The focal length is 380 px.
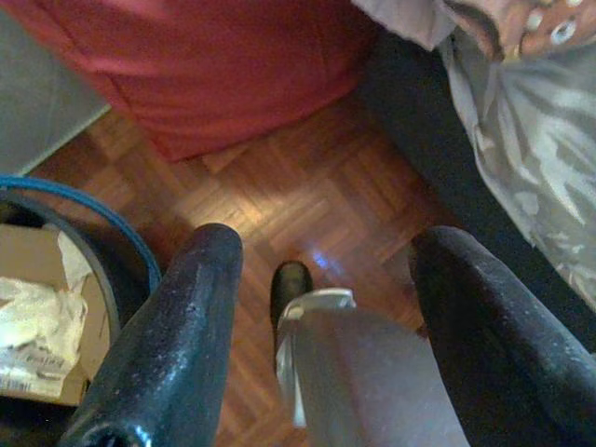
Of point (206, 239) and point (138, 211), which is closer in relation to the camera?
point (206, 239)

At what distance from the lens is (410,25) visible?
1.099 feet

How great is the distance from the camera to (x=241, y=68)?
443mm

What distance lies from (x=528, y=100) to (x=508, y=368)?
0.346 m

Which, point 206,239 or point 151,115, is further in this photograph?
point 151,115

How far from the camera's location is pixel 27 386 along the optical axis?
1.536ft

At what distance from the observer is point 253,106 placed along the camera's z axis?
527 millimetres

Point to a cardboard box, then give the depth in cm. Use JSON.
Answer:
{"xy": [36, 326], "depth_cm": 48.7}

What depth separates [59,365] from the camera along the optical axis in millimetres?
489

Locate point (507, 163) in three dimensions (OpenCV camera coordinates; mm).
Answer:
(218, -65, 395)

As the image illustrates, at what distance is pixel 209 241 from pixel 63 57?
0.362 meters

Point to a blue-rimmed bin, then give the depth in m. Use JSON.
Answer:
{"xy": [104, 283], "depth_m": 0.348}

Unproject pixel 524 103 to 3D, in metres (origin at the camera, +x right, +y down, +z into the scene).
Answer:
(0.203, -0.109, 0.338)

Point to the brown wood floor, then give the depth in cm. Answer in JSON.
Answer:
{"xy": [278, 196], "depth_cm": 65.3}

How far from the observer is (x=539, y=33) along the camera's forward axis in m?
0.239

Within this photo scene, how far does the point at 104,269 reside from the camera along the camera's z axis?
354 millimetres

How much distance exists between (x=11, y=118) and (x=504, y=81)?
1.963ft

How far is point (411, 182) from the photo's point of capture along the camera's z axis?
2.144ft

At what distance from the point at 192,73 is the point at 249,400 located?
0.513 metres

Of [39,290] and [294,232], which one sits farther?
[294,232]
